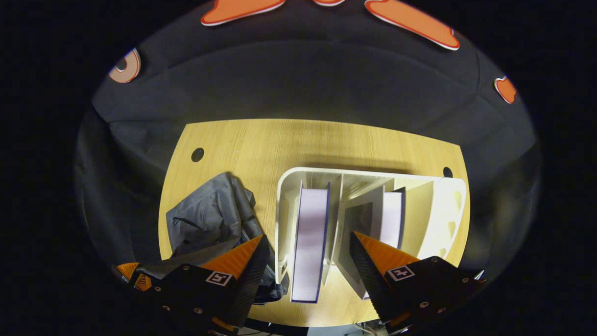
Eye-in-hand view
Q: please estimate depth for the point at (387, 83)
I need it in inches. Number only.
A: 9.0
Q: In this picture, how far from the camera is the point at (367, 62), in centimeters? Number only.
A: 18.7
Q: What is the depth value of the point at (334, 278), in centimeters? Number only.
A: 29.0
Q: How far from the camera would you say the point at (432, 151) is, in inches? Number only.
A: 15.6
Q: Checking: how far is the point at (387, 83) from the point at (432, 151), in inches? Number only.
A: 14.1
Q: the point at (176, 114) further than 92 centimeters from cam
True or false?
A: false
